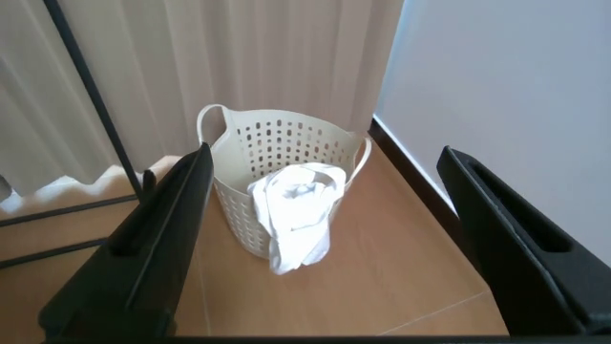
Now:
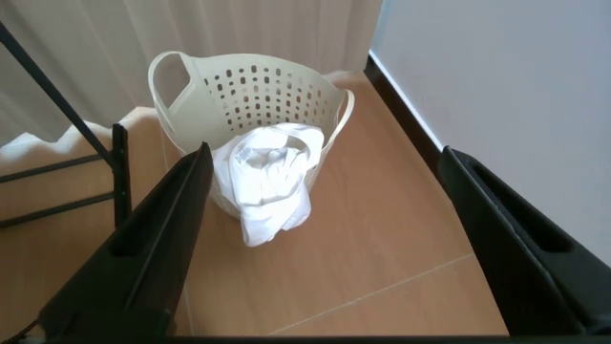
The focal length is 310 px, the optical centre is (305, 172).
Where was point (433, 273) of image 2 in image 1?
[446, 312]
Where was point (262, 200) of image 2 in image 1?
[292, 227]
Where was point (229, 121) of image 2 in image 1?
[253, 169]
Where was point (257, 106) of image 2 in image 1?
[278, 156]
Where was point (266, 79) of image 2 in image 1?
[289, 132]
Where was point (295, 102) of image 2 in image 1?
[313, 152]
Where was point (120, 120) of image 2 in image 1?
[151, 167]
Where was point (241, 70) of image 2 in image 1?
[268, 123]
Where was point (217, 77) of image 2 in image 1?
[248, 128]
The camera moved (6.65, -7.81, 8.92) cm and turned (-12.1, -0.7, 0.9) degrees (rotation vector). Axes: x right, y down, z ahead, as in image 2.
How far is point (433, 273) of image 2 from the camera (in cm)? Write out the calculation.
Same point in image 1: (446, 312)
Lens distortion: small
Corrected for the turn = (446, 312) rotated by (12.1, 0.7, -0.9) degrees = (442, 238)
Parallax in y = 238 - 273 = -35 px
Pixels from centre = 238 - 172 = 66 px
Depth = (focal length * move down - pixels from centre * move ahead) / parallax = (310 * (-7.81) - 66 * 8.92) / (-35) = (-2421.1 - 588.72) / (-35) = -3009.82 / (-35) = 86.0 cm
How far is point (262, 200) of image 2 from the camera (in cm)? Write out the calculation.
Same point in image 1: (292, 227)
Lens distortion: small
Corrected for the turn = (292, 227) rotated by (12.1, 0.7, -0.9) degrees = (296, 161)
Parallax in y = 161 - 200 = -39 px
Pixels from centre = 161 - 172 = -11 px
Depth = (focal length * move down - pixels from centre * move ahead) / parallax = (310 * (-7.81) - (-11) * 8.92) / (-39) = (-2421.1 - (-98.12)) / (-39) = -2322.98 / (-39) = 59.6 cm
